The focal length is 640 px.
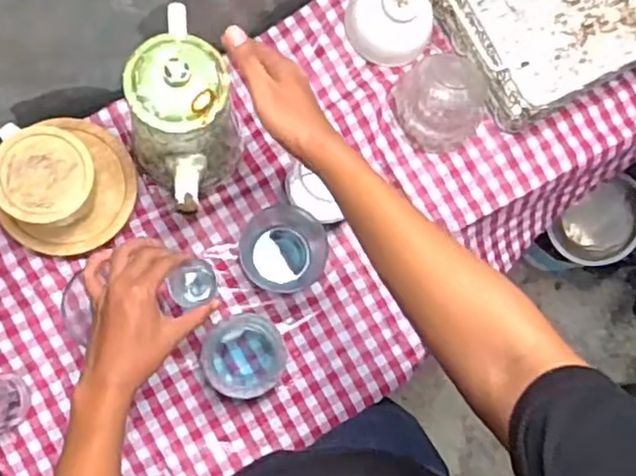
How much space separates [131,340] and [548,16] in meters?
0.667

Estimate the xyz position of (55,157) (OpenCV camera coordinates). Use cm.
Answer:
(-27.2, -8.3, 66.2)

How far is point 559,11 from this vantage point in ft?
2.781

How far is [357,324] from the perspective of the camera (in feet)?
2.553

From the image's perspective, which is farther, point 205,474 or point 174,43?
point 205,474

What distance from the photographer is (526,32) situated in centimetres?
83.6

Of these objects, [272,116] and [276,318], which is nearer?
[272,116]

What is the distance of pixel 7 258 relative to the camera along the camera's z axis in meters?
0.734

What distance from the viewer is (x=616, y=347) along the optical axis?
162.3 centimetres

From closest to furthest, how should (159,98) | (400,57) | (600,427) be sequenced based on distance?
(600,427) < (159,98) < (400,57)

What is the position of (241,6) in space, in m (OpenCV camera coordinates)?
(-0.091, -0.274, 0.755)

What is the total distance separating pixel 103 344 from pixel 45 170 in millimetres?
212

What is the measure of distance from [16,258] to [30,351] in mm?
108

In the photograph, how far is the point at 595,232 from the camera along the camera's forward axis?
57.48 inches

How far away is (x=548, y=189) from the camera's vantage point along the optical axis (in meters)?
0.832

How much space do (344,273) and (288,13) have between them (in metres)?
0.341

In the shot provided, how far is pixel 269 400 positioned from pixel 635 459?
502mm

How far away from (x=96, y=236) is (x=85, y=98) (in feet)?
0.575

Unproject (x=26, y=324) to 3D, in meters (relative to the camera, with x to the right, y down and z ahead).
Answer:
(-0.333, 0.099, 0.732)

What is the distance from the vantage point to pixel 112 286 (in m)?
0.566

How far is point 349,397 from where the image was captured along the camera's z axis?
30.09 inches

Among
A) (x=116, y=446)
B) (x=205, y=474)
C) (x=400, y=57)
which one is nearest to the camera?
(x=116, y=446)

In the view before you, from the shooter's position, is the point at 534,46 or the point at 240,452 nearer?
the point at 240,452
